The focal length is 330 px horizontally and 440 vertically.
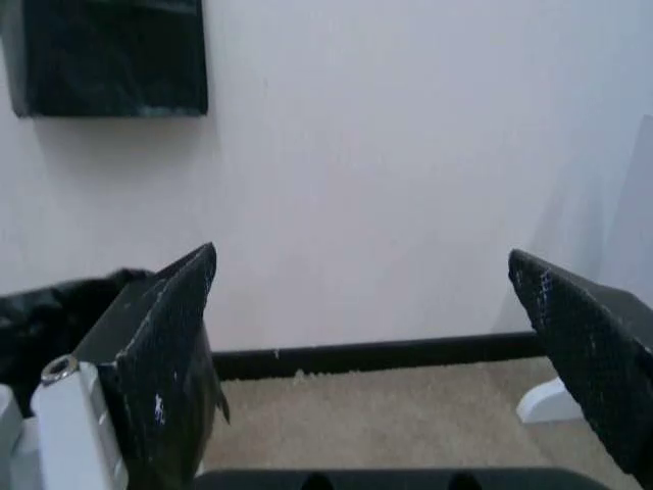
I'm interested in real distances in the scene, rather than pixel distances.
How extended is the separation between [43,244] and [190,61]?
1.227 feet

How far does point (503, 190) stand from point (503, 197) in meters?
0.01

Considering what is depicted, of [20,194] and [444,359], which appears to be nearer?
[20,194]

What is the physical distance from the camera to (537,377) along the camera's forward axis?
717mm

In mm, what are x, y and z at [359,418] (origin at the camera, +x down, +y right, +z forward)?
(247, 75, 629)

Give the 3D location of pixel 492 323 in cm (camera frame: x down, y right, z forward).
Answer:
(13.0, 38.3, 72.7)

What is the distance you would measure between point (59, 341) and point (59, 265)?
0.923ft

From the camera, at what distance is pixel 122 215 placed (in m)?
0.59

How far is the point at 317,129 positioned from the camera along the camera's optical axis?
22.52 inches

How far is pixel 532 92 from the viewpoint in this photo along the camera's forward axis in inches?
23.27

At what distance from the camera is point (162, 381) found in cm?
8.2

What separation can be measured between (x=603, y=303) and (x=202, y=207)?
1.933 ft

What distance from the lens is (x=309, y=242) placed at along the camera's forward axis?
0.63 meters

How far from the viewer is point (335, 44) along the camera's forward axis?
536 mm

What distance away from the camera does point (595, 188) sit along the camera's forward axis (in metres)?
0.66

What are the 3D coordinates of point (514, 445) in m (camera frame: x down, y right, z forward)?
(0.271, 0.351, 0.586)

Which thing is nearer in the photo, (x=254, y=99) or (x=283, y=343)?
(x=254, y=99)

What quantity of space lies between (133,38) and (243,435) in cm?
51.2

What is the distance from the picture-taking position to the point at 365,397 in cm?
66.7

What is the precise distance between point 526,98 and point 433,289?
1.041 feet
